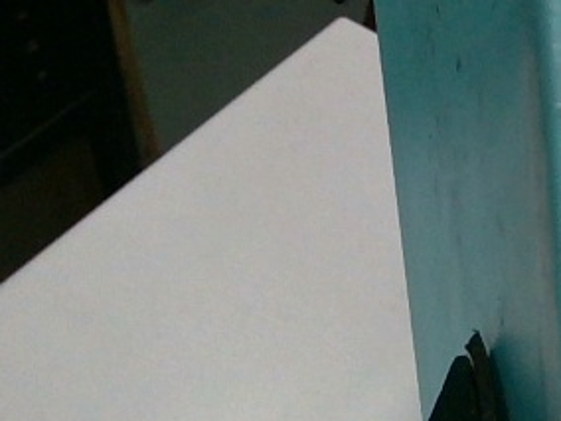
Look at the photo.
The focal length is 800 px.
When the surface at (269, 119) and the surface at (105, 78) are compared by distance to the camera, the closer is the surface at (269, 119).
A string stretched from the surface at (105, 78) to the surface at (6, 10) would measure 5.8in.
The surface at (520, 372) and the surface at (269, 119) sit about 21.1in from each other.
The surface at (245, 234) sits 19.9in from the camera.
In camera coordinates, the surface at (520, 372) has a depth of 3.0in.
Comparing how far the surface at (192, 315) and the surface at (6, 10) are from the camera, the nearer is the surface at (192, 315).
The camera sees the surface at (81, 46) at a depth of 33.8in.
The Euclidean distance from the surface at (192, 315) to the surface at (81, 46) measures 18.6in.
